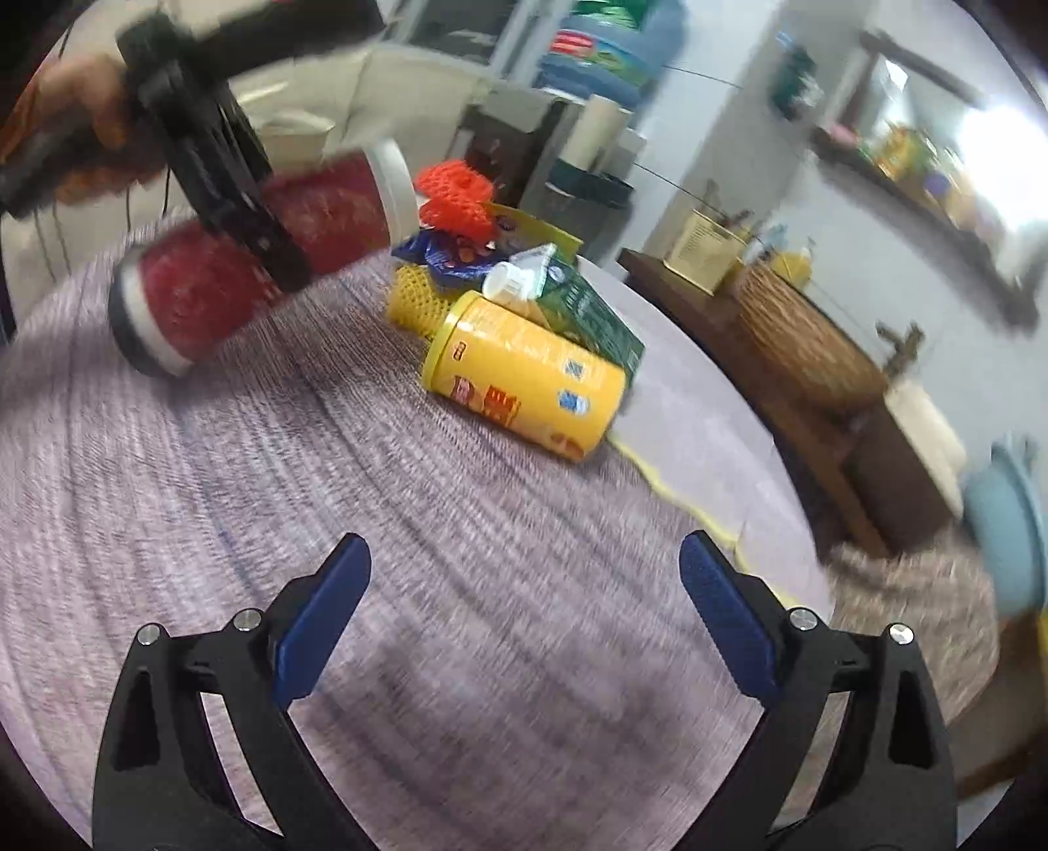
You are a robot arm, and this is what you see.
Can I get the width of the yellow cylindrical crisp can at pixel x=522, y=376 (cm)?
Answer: 6.0 centimetres
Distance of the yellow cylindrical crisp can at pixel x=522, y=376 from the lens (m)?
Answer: 0.218 metres
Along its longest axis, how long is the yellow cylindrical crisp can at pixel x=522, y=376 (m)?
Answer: 0.107 metres
